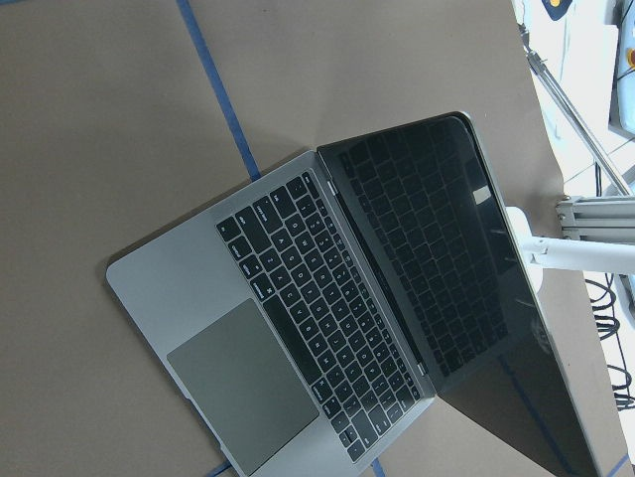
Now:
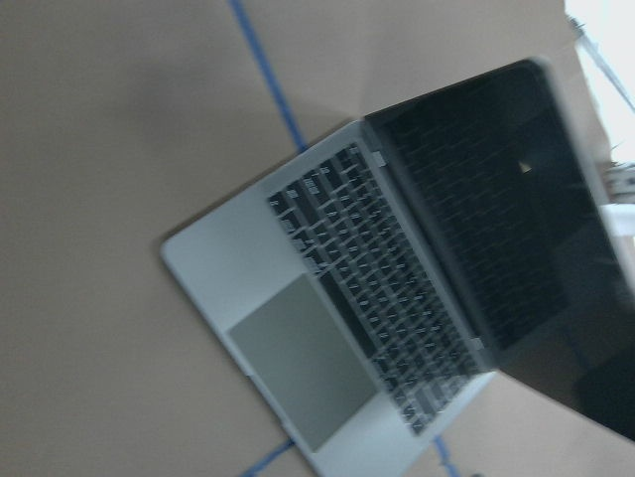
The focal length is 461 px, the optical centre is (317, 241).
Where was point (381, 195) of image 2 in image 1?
[331, 223]
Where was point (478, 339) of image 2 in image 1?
[420, 365]
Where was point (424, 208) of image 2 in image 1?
[371, 239]
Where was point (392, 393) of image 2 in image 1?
[331, 417]
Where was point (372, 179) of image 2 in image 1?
[323, 208]
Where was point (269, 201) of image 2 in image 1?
[218, 227]
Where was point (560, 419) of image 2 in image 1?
[496, 444]
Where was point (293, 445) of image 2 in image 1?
[230, 468]
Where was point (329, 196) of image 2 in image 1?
[279, 223]
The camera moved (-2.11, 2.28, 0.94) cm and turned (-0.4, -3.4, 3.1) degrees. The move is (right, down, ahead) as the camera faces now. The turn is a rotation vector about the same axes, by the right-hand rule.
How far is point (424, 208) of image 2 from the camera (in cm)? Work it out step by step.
Match in image 1: (371, 239)
Lens distortion: small
Corrected for the turn = (371, 239) rotated by (0.4, 3.4, -3.1) degrees = (399, 232)
Disparity in x = 399 - 424 = -25 px
Pixels from centre = 399 - 317 = 82 px
Depth = (focal length * move right - pixels from centre * move ahead) / disparity = (461 * (-2.11) - 82 * 0.94) / (-25) = (-972.71 - 77.08) / (-25) = -1049.79 / (-25) = 42.0 cm
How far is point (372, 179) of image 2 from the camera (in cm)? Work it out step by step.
Match in image 1: (323, 208)
Lens distortion: small
Corrected for the turn = (323, 208) rotated by (0.4, 3.4, -3.1) degrees = (349, 204)
Disparity in y = 204 - 179 = 25 px
Pixels from centre = 204 - 241 = -37 px
Depth = (focal length * move down - pixels from centre * move ahead) / disparity = (461 * 2.28 - (-37) * 0.94) / 25 = (1051.08 - (-34.78)) / 25 = 1085.86 / 25 = 43.4 cm
